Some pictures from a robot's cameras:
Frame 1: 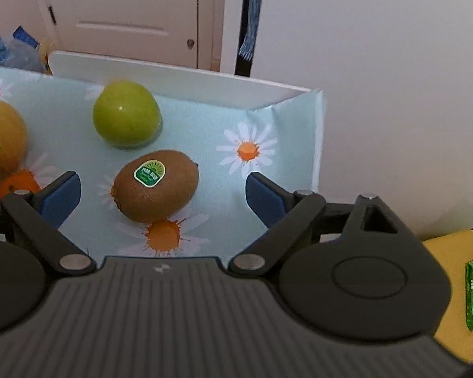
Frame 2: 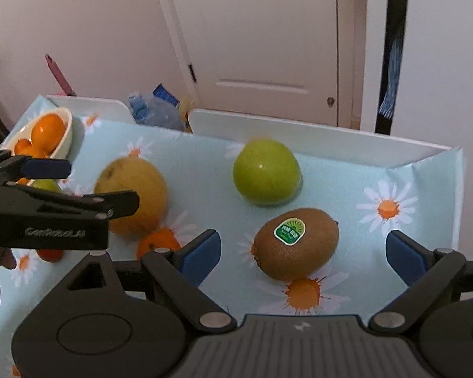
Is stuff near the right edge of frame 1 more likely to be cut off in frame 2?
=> yes
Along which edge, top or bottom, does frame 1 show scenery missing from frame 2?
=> bottom
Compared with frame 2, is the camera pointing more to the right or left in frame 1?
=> right
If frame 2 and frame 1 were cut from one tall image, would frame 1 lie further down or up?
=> down
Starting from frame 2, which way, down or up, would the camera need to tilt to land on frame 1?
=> down
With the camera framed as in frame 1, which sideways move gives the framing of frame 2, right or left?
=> left
